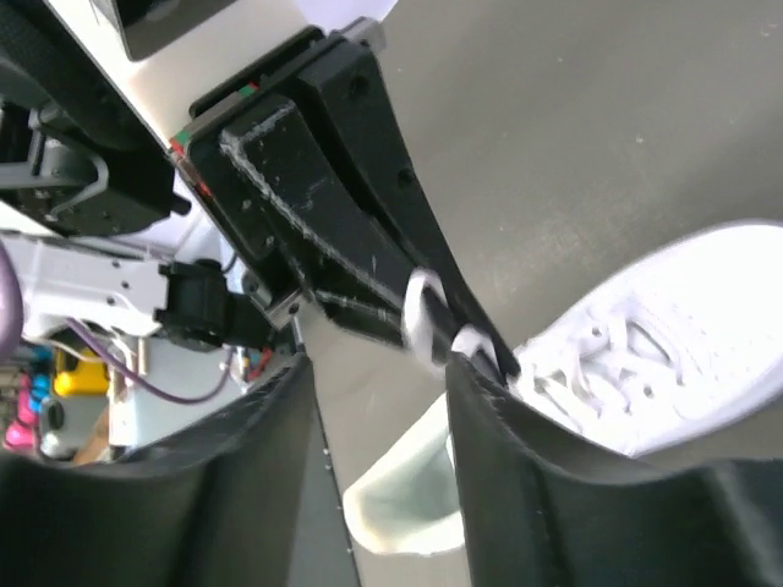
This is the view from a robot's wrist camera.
Input: What lateral offset separates the white sneaker near column 667, row 355 from the gripper's fingertips?
Output: right: 13.3 centimeters
Input: Along the gripper's pointing direction, would the white sneaker near column 667, row 355 lie beyond a 10 centimeters advance? (yes/no)
Output: no
